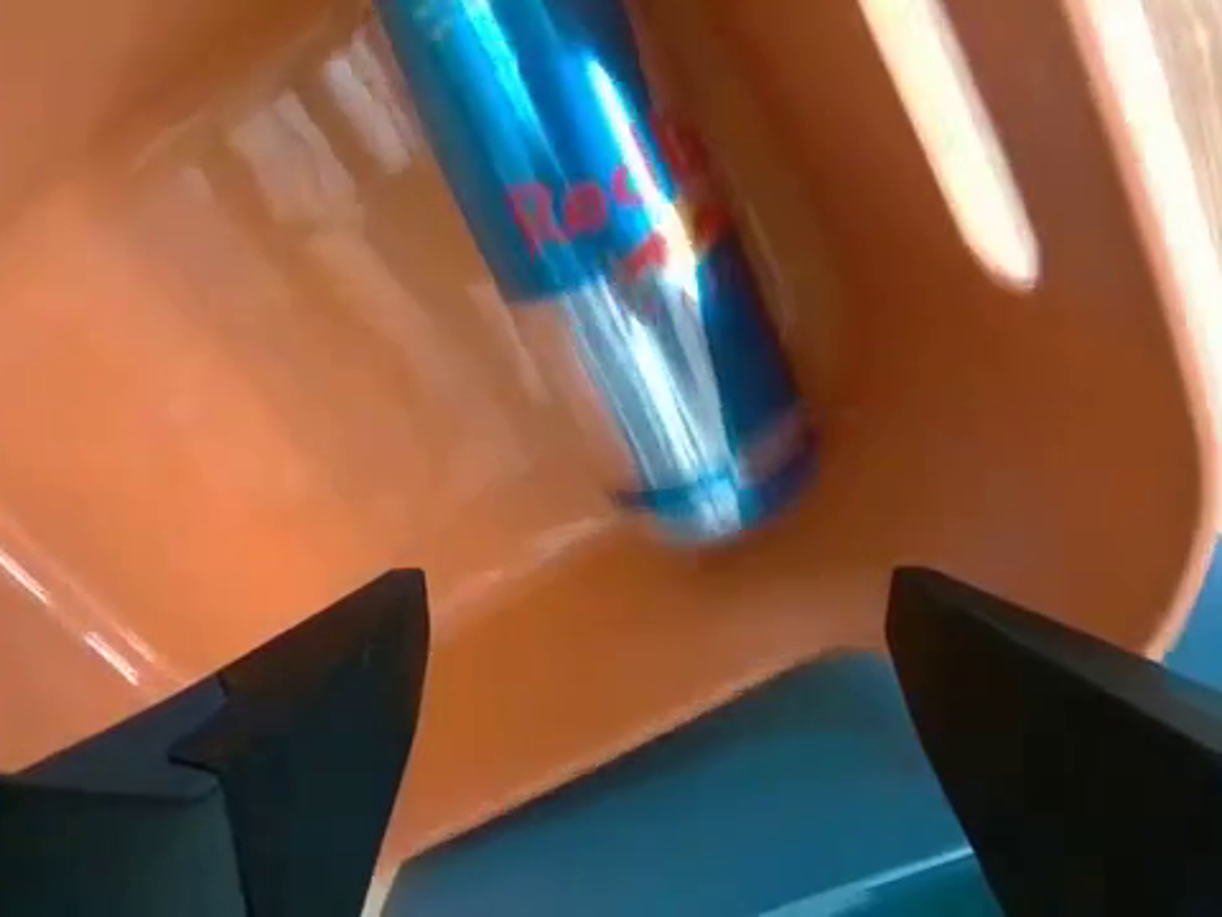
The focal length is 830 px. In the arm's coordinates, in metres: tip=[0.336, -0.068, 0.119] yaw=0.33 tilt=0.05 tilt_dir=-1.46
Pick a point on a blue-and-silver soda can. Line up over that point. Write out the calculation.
Blue-and-silver soda can: pixel (614, 284)
Going straight down, the gripper lands at: (645, 405)
Gap right in the picture ≈ -0.007 m
Gap up in the picture ≈ 0.027 m
Picture right, in the arm's axes = (cos(yaw), sin(yaw)) = (cos(0.33), sin(0.33)) = (0.946, 0.324)
Picture up, in the arm's axes = (-sin(yaw), cos(yaw)) = (-0.324, 0.946)
Move = gap right × picture right + gap up × picture up = -0.007 × (0.946, 0.324) + 0.027 × (-0.324, 0.946) = (-0.015, 0.023) m
Goal = tip + move = (0.336, -0.068) + (-0.015, 0.023) = (0.321, -0.045) m
Distance to move = √((-0.015)² + 0.023²) = 0.027 m
Lined up to begin with (within 0.02 m)? 0.027 ≥ 0.02, so no
